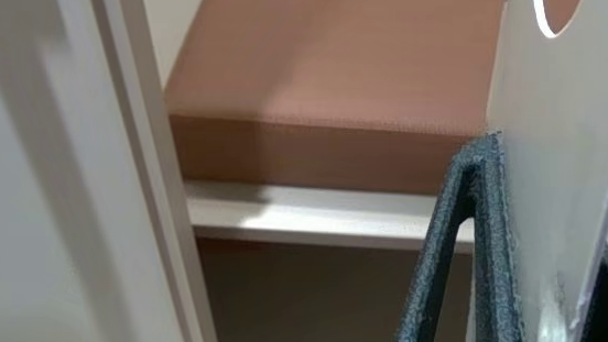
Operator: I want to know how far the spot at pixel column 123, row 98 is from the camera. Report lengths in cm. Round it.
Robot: 51 centimetres.
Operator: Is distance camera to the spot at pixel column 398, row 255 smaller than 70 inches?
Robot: Yep.
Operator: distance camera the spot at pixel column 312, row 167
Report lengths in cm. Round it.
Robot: 73 centimetres.
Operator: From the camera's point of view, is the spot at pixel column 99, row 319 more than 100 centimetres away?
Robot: Nope.
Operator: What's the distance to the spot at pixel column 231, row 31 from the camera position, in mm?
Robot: 791 millimetres.
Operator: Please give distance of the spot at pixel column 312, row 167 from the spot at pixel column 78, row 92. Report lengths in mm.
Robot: 276 millimetres.
